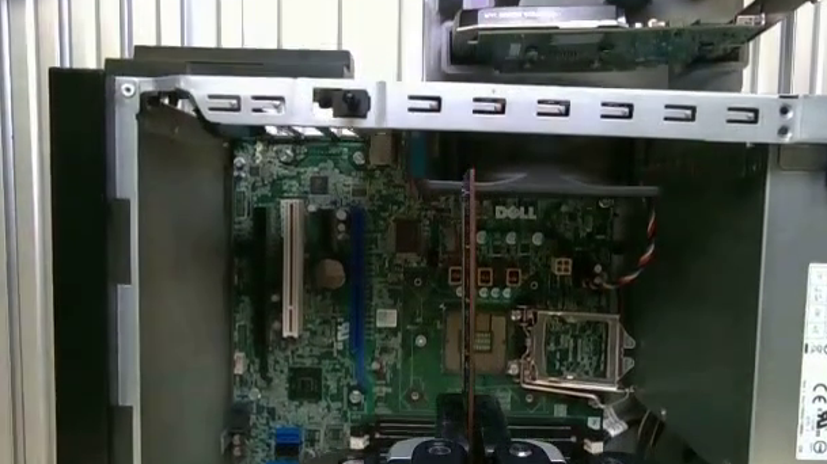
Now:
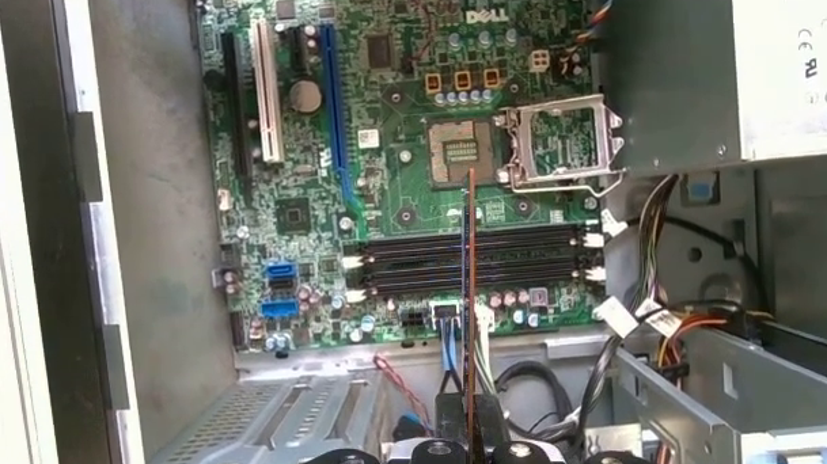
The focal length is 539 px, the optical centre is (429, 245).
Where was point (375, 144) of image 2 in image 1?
[392, 324]
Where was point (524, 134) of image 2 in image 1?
[539, 333]
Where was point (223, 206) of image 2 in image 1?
[237, 370]
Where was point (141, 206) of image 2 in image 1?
[163, 413]
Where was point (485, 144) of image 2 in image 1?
[499, 337]
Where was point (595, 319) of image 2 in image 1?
out of view
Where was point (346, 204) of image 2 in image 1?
[358, 378]
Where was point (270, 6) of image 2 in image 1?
[305, 180]
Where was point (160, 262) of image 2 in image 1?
[175, 458]
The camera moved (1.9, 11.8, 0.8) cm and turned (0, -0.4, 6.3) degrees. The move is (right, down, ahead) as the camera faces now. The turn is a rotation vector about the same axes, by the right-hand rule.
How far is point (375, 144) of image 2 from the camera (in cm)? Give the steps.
In image 1: (392, 324)
Lens distortion: small
Without the rotation = (392, 324) rotated by (0, 0.4, -6.3) degrees = (405, 327)
Disparity in y = 327 - 144 = 183 px
Pixels from centre = 327 - 245 = 82 px
Depth = (focal length · move down - pixels from centre · move ahead) / disparity = (539 · 11.8 - 82 · 0.8) / 183 = (6360.2 - 65.6) / 183 = 6294.6 / 183 = 34.4 cm
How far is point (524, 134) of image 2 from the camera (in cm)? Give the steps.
In image 1: (539, 333)
Lens distortion: small
Without the rotation = (539, 333) rotated by (0, 0.4, -6.3) degrees = (552, 320)
Disparity in y = 320 - 134 = 186 px
Pixels from centre = 320 - 245 = 75 px
Depth = (focal length · move down - pixels from centre · move ahead) / disparity = (539 · 11.8 - 75 · 0.8) / 186 = (6360.2 - 60) / 186 = 6300.2 / 186 = 33.9 cm
